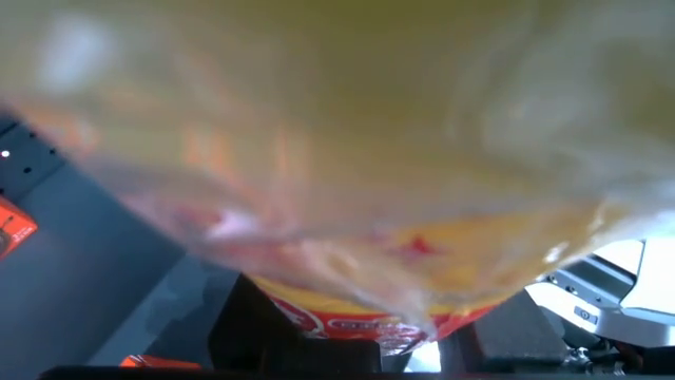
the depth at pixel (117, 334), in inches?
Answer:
9.8 in
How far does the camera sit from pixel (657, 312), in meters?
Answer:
0.338 m
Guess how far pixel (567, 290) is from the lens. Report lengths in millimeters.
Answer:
365 mm
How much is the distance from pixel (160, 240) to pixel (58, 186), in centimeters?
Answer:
11.5 cm
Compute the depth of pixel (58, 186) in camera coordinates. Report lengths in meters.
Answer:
0.308 m
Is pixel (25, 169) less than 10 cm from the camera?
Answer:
no
